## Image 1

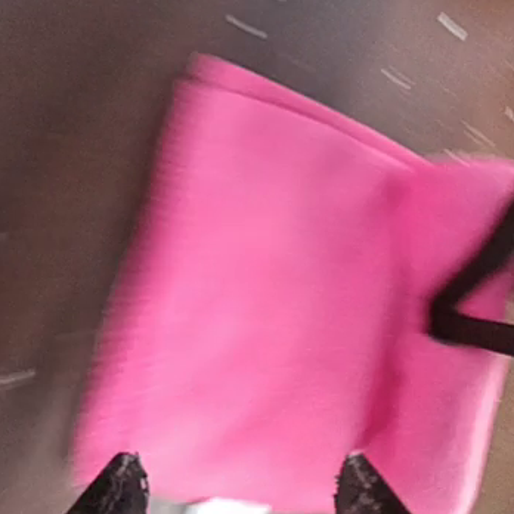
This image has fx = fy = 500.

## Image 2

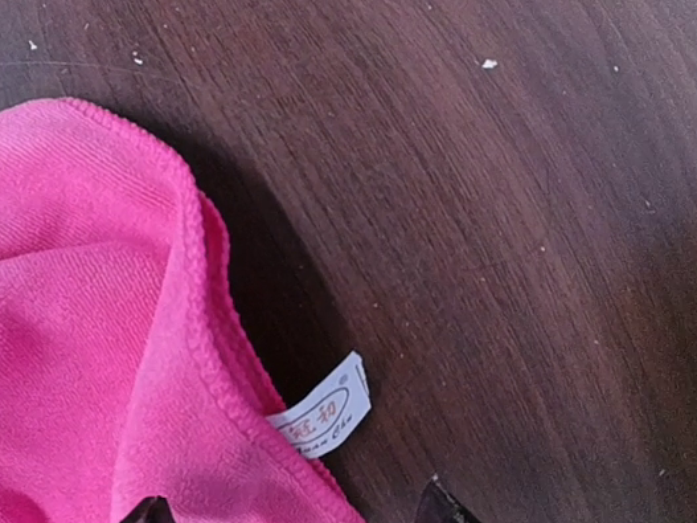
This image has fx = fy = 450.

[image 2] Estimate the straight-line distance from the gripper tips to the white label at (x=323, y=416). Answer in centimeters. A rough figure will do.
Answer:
3
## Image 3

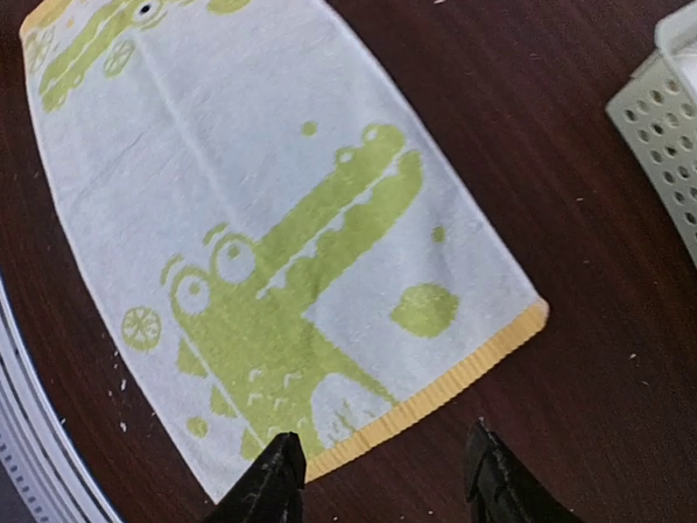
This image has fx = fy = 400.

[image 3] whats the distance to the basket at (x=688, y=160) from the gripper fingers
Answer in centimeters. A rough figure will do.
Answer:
21
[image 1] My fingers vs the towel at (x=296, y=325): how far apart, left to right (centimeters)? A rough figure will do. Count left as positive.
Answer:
-2
